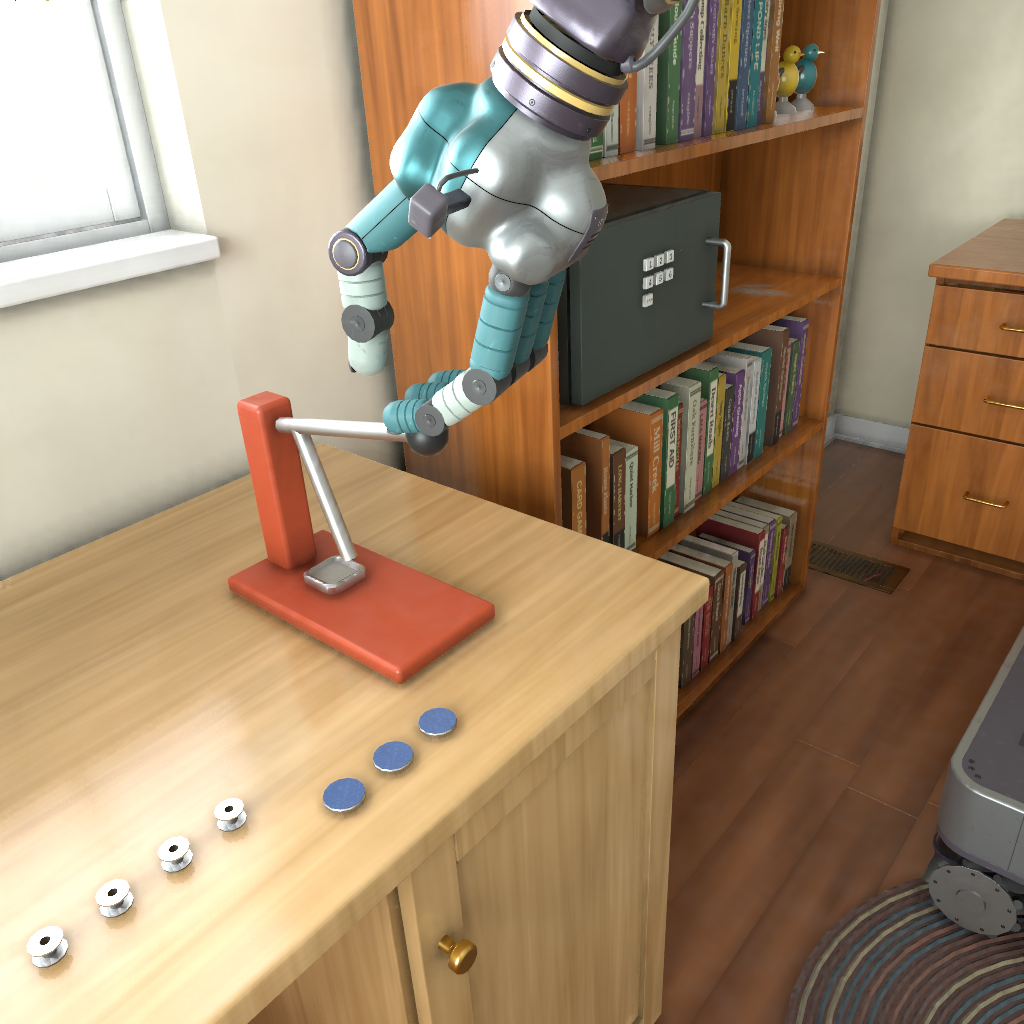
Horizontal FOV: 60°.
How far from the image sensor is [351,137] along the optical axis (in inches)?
47.13

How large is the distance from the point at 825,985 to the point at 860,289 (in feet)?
6.969

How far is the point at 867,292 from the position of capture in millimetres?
2763

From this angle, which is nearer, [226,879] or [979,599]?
[226,879]

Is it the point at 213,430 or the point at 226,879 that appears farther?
the point at 213,430

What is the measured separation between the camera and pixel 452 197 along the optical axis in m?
0.551

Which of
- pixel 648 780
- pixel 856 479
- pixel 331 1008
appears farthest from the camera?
pixel 856 479

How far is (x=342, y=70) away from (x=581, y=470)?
63.3 centimetres

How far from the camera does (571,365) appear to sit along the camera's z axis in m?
1.232

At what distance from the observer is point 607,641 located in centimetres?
81.9

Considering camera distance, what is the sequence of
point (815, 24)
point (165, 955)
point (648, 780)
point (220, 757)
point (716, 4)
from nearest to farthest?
point (165, 955)
point (220, 757)
point (648, 780)
point (716, 4)
point (815, 24)

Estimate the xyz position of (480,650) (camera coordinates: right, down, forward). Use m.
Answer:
(-0.029, 0.128, 0.816)

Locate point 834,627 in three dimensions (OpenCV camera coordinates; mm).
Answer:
(752, 269, 2067)

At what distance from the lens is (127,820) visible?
654 millimetres

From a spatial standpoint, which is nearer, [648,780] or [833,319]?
[648,780]

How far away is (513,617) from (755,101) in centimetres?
102.2

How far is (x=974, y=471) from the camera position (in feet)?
7.054

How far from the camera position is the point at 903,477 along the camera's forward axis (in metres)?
2.271

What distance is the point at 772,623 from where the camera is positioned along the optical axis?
2.088 meters

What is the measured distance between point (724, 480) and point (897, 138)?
1458 mm

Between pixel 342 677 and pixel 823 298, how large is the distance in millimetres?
1479

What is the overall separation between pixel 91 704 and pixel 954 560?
2.141 meters

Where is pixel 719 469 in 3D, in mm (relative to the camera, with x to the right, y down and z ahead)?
(401, -82, 1714)
